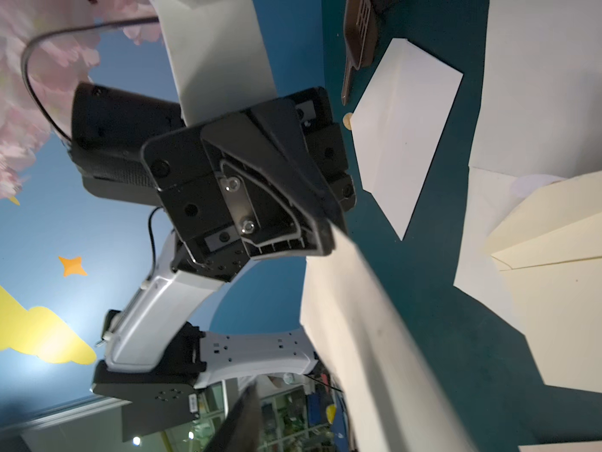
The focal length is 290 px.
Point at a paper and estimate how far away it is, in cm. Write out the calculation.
Position in the image: (403, 108)
Edges: (371, 193), (423, 51)
Apparent size = √((423 − 371)² + (193 − 51)²) = 151 px
Actual size ≈ 20.7 cm
Distance = focal length × actual size ÷ apparent size = 290 × 20.7 ÷ 151 = 39.8 cm
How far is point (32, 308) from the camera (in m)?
0.691
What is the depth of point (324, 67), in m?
0.632
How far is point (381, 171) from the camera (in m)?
0.453
